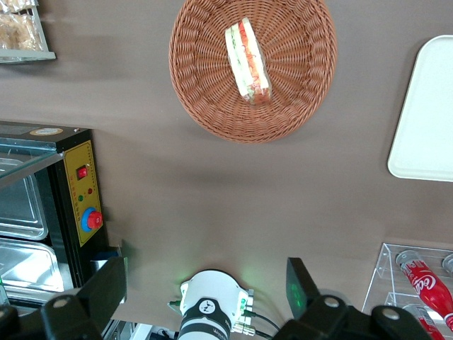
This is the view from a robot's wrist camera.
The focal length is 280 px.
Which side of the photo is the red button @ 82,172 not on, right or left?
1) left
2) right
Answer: 2)
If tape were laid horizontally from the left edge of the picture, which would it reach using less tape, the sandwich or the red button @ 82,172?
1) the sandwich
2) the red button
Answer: 2)
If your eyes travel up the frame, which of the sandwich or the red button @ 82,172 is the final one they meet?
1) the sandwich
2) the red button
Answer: 1)
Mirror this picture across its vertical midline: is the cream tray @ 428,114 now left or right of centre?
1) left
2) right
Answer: 1)
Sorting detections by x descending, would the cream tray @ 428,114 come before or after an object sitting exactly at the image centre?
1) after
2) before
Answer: 2)
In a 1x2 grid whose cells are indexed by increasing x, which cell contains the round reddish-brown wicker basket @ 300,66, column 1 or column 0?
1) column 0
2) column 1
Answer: 2)
